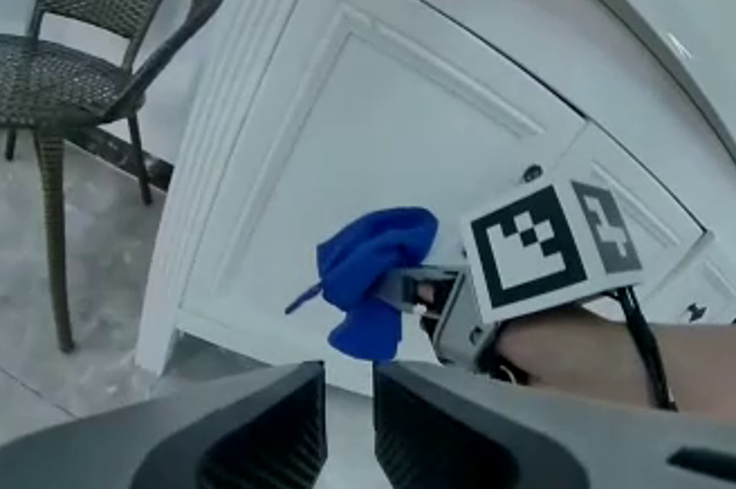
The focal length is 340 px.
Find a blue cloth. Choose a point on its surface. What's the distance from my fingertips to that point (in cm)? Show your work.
Where the fingertips would meet: at (379, 353), depth ≈ 11.0 cm
Blue cloth: at (373, 243), depth ≈ 27.0 cm
Forward = object depth − fingertip depth = 27.0 − 11.0 = 16.0 cm
Right of the fingertips ≈ 0.6 cm
Down from the fingertips ≈ -1.6 cm
Distance = √(forward² + right² + down²) = √(16.0² + 0.6² + (-1.6)²) = 16.1 cm
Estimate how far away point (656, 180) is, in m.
0.324
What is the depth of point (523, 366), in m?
0.167
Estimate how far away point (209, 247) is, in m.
0.381
